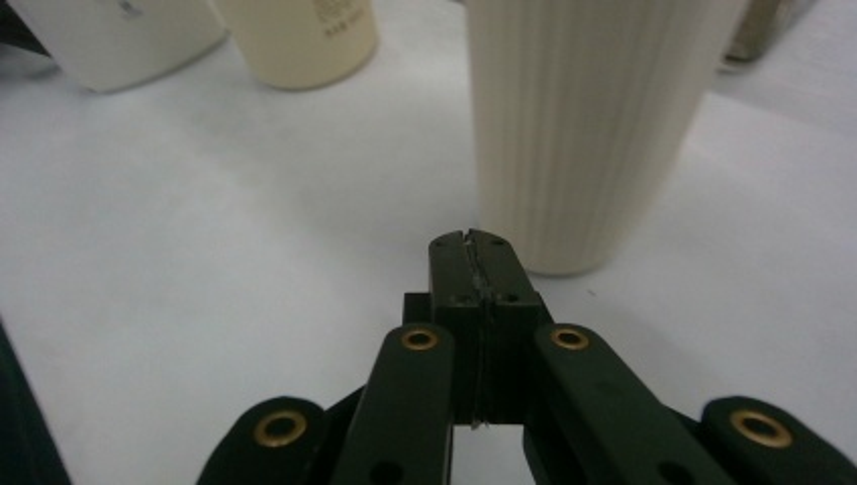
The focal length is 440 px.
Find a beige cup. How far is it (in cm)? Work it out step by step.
Pixel: (304, 39)
Edge pixels: (239, 44), (374, 44)
Size in the image = 374 − 239 = 135 px
True size ≈ 7.1 cm
Depth = focal length × true size / size in the image = 440 × 7.1 / 135 = 23.1 cm
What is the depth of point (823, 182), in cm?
16.3
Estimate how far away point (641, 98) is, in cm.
9.7
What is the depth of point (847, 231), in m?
0.15
